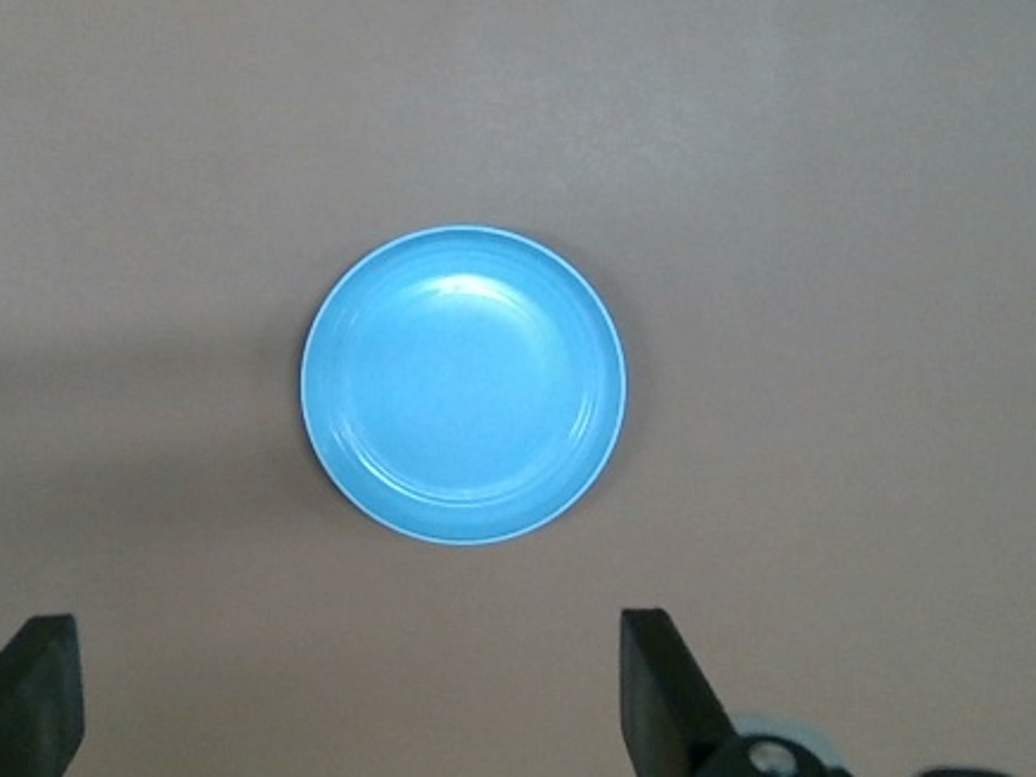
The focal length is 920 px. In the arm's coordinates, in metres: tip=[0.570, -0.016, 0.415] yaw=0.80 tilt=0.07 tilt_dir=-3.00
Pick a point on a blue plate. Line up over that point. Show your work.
Blue plate: pixel (463, 358)
Spot straight below the gripper: (427, 338)
Error right in the picture ≈ 0.022 m
Error up in the picture ≈ -0.013 m
Picture right, in the arm's axes = (cos(yaw), sin(yaw)) = (cos(0.80), sin(0.80)) = (0.697, 0.717)
Picture up, in the arm's axes = (-sin(yaw), cos(yaw)) = (-0.717, 0.697)
Move = error right × picture right + error up × picture up = 0.022 × (0.697, 0.717) + (-0.013) × (-0.717, 0.697) = (0.025, 0.007) m
Target = tip + move = (0.570, -0.016) + (0.025, 0.007) = (0.595, -0.009) m
Length of the move = √(0.025² + 0.007²) = 0.026 m
Already lined up (within 0.02 m)? 0.026 ≥ 0.02, so no
